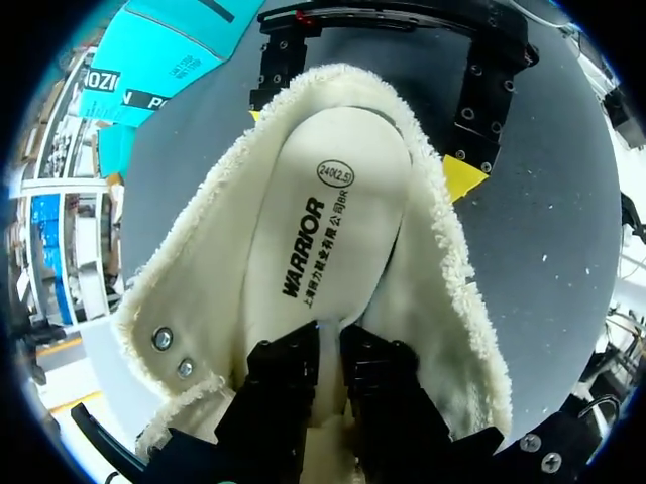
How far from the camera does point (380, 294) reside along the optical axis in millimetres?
96

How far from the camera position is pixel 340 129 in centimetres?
8.4

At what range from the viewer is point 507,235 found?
8.3 cm

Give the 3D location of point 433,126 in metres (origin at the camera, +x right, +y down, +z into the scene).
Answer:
(0.058, -0.066, 0.093)

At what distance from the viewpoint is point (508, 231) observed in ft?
0.270

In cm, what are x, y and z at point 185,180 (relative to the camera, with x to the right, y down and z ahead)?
(-13.8, -6.4, 16.6)

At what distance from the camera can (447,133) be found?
9.1 centimetres

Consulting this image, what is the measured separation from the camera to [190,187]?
16.3 cm

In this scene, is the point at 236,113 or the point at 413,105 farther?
the point at 236,113

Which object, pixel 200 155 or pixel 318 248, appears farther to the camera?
pixel 200 155

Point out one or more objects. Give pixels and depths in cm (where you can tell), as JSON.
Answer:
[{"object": "shoe", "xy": [203, 291]}, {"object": "white printed insole", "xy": [332, 211], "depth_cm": 9.4}]

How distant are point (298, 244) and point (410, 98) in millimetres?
104

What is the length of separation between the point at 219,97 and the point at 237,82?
2.4 cm

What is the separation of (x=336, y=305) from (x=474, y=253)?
76 mm

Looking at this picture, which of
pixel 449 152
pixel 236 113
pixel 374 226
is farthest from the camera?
pixel 236 113

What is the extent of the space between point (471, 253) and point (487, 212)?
2.3 cm

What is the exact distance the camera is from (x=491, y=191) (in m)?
0.084

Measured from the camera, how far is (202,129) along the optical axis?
15.5 cm
